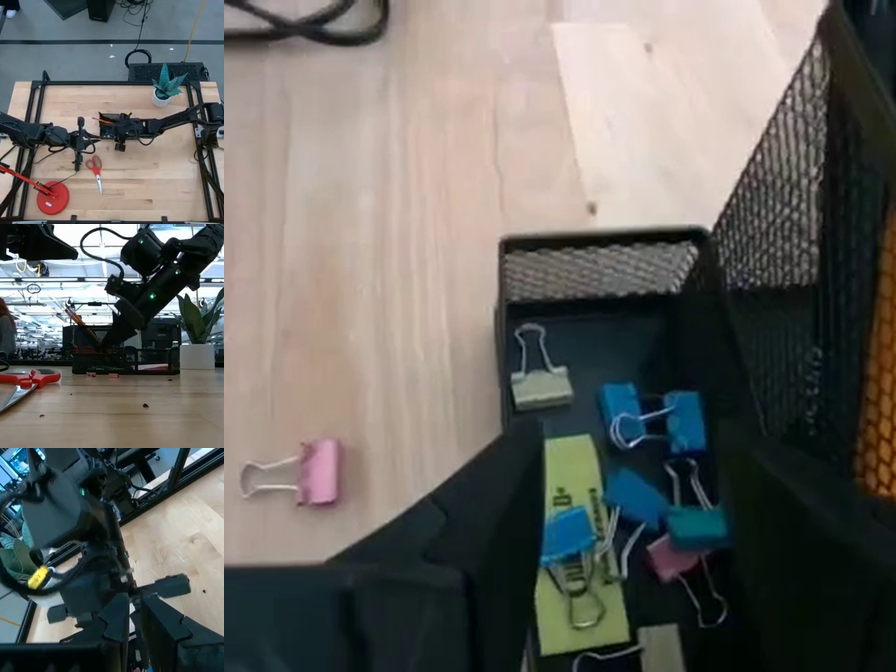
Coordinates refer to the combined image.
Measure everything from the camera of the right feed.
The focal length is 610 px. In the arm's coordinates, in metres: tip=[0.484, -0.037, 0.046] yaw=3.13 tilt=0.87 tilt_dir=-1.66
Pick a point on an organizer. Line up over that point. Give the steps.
Organizer: pixel (587, 271)
Where the gripper would land: (594, 506)
Offset right in the image: about -0.002 m
Offset up in the image: about 0.062 m
Image right, in the arm's axes = (cos(yaw), sin(yaw)) = (cos(3.13), sin(3.13)) = (-1.000, 0.012)
Image up, in the arm's axes = (-sin(yaw), cos(yaw)) = (-0.012, -1.000)
Move = offset right * image right + offset up * image up = -0.002 * (-1.000, 0.012) + 0.062 * (-0.012, -1.000) = (0.001, -0.062) m
New position = tip + move = (0.484, -0.037) + (0.001, -0.062) = (0.485, -0.099) m
Distance to move = sqrt(0.001^2 + (-0.062)^2) = 0.062 m
Already lined up (within 0.02 m)? 0.062 >= 0.02, so no
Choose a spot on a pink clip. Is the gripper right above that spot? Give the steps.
Pink clip: pixel (297, 473)
Where the gripper would land: (594, 506)
Offset right in the image: about -0.073 m
Offset up in the image: about 0.006 m
Image right, in the arm's axes = (cos(yaw), sin(yaw)) = (cos(3.13), sin(3.13)) = (-1.000, 0.012)
Image up, in the arm's axes = (-sin(yaw), cos(yaw)) = (-0.012, -1.000)
Move = offset right * image right + offset up * image up = -0.073 * (-1.000, 0.012) + 0.006 * (-0.012, -1.000) = (0.073, -0.007) m
New position = tip + move = (0.484, -0.037) + (0.073, -0.007) = (0.557, -0.044) m
Distance to move = sqrt(0.073^2 + (-0.007)^2) = 0.073 m
Lined up (within 0.02 m)? 0.073 >= 0.02, so no
